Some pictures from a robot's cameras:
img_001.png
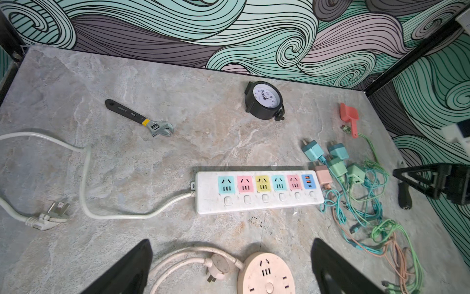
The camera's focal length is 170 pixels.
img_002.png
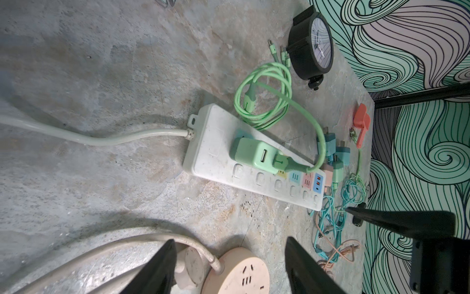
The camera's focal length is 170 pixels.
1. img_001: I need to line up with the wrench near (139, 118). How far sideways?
0.200 m left.
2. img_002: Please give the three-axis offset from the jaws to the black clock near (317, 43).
0.176 m right, then 0.120 m up, then 0.317 m forward.
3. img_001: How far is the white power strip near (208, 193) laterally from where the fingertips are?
0.042 m left.
